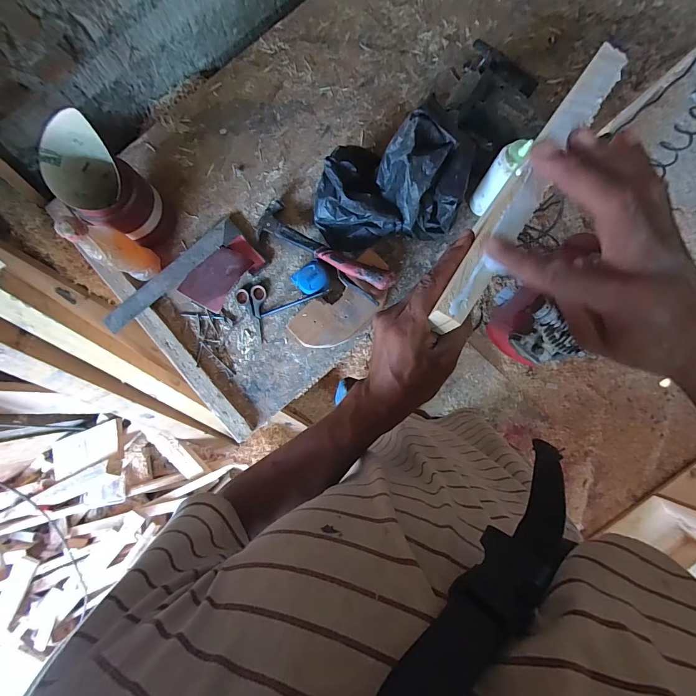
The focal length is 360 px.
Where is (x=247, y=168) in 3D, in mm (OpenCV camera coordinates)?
(-197, -353, 697)

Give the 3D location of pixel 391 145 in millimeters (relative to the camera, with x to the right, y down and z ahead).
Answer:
(70, -324, 568)

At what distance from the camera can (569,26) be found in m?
0.702

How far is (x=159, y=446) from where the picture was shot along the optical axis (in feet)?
3.601

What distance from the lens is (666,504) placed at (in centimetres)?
133.6

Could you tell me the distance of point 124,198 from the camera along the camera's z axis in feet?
1.813

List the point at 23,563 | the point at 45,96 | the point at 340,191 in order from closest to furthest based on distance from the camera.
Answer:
the point at 340,191 → the point at 45,96 → the point at 23,563

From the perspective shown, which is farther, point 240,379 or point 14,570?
point 14,570

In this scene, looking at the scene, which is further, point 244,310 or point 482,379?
point 482,379

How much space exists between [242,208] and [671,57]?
899mm

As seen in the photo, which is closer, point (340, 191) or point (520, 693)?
point (520, 693)

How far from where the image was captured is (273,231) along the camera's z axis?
0.669 meters

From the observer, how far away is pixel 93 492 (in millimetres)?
1166

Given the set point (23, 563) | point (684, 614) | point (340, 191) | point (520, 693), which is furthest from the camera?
point (23, 563)

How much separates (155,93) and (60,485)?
1141 mm

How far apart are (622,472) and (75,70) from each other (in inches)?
79.76

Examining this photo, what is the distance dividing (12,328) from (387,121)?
83.0 centimetres

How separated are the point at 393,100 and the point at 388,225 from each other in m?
0.267

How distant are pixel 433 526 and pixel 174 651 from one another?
14.2 centimetres

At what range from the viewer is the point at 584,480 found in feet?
4.586

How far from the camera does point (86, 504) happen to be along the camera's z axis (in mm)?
1150

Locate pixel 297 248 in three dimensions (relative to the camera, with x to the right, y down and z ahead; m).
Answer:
(-0.096, -0.192, 0.684)

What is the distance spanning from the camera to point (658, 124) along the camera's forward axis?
1.564 m
